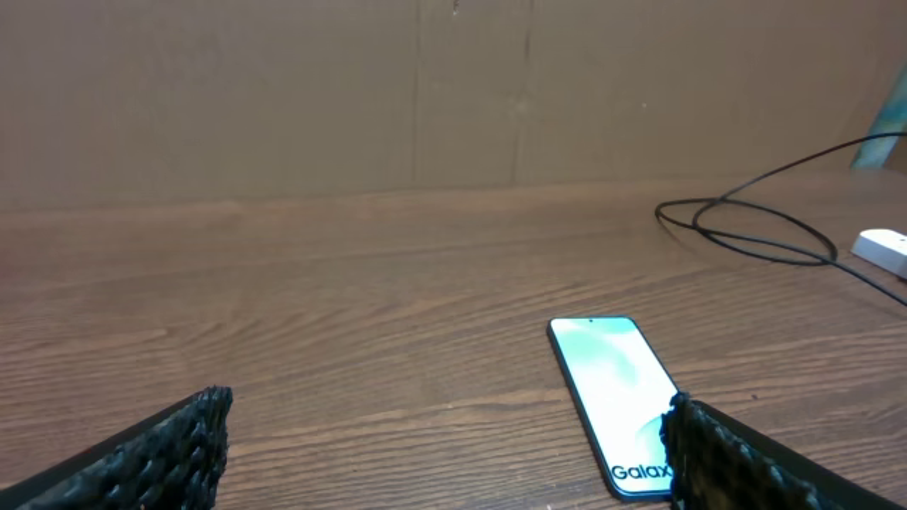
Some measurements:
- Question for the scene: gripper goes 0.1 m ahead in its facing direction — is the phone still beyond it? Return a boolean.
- True
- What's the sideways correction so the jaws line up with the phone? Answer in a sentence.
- I'd say 0.117 m right.
